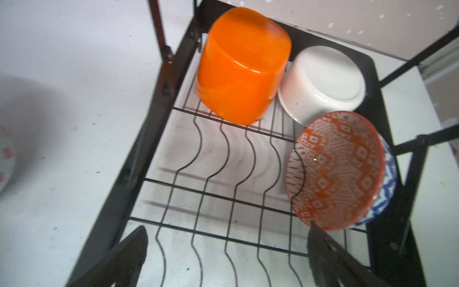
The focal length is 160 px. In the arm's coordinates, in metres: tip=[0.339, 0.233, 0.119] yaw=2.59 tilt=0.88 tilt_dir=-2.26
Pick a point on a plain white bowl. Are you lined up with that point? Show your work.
Plain white bowl: pixel (322, 84)
Where the gripper would land, going straight down: (212, 224)
Error right in the picture ~ 0.127 m
Error up in the picture ~ 0.148 m
Picture right, in the arm's axes = (cos(yaw), sin(yaw)) = (cos(2.59), sin(2.59)) = (-0.852, 0.524)
Picture up, in the arm's axes = (-sin(yaw), cos(yaw)) = (-0.524, -0.852)
Move = error right * picture right + error up * picture up = 0.127 * (-0.852, 0.524) + 0.148 * (-0.524, -0.852) = (-0.186, -0.060) m
Target = tip + move = (0.339, 0.233) + (-0.186, -0.060) = (0.153, 0.173) m
Length of the move = sqrt((-0.186)**2 + (-0.060)**2) = 0.195 m
Lined up (within 0.02 m)? 0.195 >= 0.02, so no
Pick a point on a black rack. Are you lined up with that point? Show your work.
Black rack: pixel (394, 256)
Where the gripper would land, going straight down: (212, 224)
Error right in the picture ~ 0.195 m
Error up in the picture ~ -0.032 m
Picture right, in the arm's axes = (cos(yaw), sin(yaw)) = (cos(2.59), sin(2.59)) = (-0.852, 0.524)
Picture up, in the arm's axes = (-sin(yaw), cos(yaw)) = (-0.524, -0.852)
Move = error right * picture right + error up * picture up = 0.195 * (-0.852, 0.524) + (-0.032) * (-0.524, -0.852) = (-0.149, 0.129) m
Target = tip + move = (0.339, 0.233) + (-0.149, 0.129) = (0.190, 0.362) m
Length of the move = sqrt((-0.149)**2 + 0.129**2) = 0.197 m
Lined up (within 0.02 m)? 0.197 >= 0.02, so no
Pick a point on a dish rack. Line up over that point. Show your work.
Dish rack: pixel (199, 185)
Where the gripper would land, going straight down: (212, 224)
Error right in the picture ~ -0.017 m
Error up in the picture ~ 0.040 m
Picture right, in the arm's axes = (cos(yaw), sin(yaw)) = (cos(2.59), sin(2.59)) = (-0.852, 0.524)
Picture up, in the arm's axes = (-sin(yaw), cos(yaw)) = (-0.524, -0.852)
Move = error right * picture right + error up * picture up = -0.017 * (-0.852, 0.524) + 0.040 * (-0.524, -0.852) = (-0.006, -0.043) m
Target = tip + move = (0.339, 0.233) + (-0.006, -0.043) = (0.333, 0.190) m
Length of the move = sqrt((-0.006)**2 + (-0.043)**2) = 0.043 m
Lined up already (within 0.02 m)? 0.043 >= 0.02, so no
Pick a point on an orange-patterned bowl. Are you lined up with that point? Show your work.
Orange-patterned bowl: pixel (337, 153)
Where the gripper would land, going straight down: (212, 224)
Error right in the picture ~ 0.148 m
Error up in the picture ~ 0.072 m
Picture right, in the arm's axes = (cos(yaw), sin(yaw)) = (cos(2.59), sin(2.59)) = (-0.852, 0.524)
Picture up, in the arm's axes = (-sin(yaw), cos(yaw)) = (-0.524, -0.852)
Move = error right * picture right + error up * picture up = 0.148 * (-0.852, 0.524) + 0.072 * (-0.524, -0.852) = (-0.164, 0.016) m
Target = tip + move = (0.339, 0.233) + (-0.164, 0.016) = (0.175, 0.249) m
Length of the move = sqrt((-0.164)**2 + 0.016**2) = 0.165 m
Lined up (within 0.02 m)? 0.165 >= 0.02, so no
